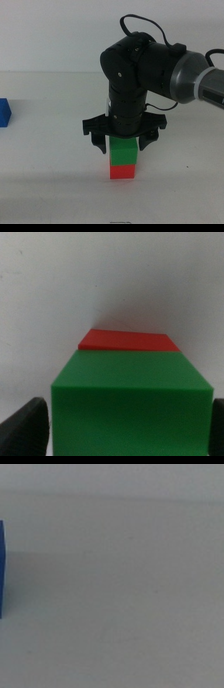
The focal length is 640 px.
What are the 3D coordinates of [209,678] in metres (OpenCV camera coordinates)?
(0.060, 0.064, 0.408)

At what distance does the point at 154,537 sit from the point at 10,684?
0.253 meters

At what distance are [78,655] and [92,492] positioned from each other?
26.9 cm

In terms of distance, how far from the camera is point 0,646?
15.95 inches

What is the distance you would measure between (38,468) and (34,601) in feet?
0.671

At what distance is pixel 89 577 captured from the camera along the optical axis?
503mm

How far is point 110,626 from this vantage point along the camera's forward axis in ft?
1.458

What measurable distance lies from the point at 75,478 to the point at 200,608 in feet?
0.709

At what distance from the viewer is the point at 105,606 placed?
18.41 inches

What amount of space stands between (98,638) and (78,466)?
9.81 inches

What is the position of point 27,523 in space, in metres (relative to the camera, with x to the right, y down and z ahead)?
(-0.076, -0.048, 0.578)

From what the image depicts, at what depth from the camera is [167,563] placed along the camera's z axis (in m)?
0.543

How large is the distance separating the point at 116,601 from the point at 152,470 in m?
0.208

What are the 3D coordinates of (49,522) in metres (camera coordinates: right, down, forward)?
(-0.056, -0.049, 0.584)

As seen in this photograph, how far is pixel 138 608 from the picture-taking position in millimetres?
472

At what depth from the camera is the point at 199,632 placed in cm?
45.4

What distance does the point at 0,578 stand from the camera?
1.357 feet

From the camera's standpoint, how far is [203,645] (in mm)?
441
